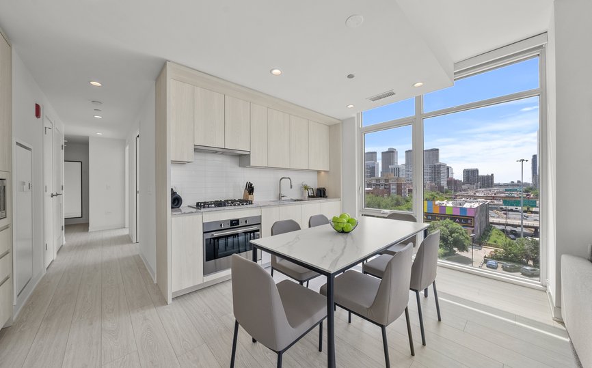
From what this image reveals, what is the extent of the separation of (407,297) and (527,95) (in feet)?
9.55

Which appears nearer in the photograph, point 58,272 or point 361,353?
point 361,353

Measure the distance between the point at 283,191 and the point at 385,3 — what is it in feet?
10.1

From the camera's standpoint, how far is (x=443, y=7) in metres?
2.07

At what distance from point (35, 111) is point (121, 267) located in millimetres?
2266

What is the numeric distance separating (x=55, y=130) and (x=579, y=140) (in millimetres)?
6811

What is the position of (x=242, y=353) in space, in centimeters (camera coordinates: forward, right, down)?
(167, -39, 125)

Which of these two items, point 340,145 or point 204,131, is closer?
point 204,131

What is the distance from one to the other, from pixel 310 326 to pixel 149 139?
10.1ft

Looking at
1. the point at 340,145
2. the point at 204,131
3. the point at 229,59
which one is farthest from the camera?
the point at 340,145

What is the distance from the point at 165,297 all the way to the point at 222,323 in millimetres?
859

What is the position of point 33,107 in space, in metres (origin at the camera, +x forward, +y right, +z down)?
(2.64, -3.06, -0.89)

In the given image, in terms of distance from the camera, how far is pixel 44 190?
3066 mm

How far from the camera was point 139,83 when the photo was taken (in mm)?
2844

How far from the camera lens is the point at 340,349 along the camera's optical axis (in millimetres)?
1689

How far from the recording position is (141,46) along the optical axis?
2.07 meters

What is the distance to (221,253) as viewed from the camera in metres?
2.78

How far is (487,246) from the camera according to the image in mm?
2988

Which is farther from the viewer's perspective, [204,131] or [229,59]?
[204,131]

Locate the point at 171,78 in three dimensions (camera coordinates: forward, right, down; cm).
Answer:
(252, -139, -118)

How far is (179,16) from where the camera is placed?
1.72 meters

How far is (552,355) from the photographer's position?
163 cm

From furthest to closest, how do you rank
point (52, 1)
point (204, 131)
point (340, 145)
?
point (340, 145) → point (204, 131) → point (52, 1)
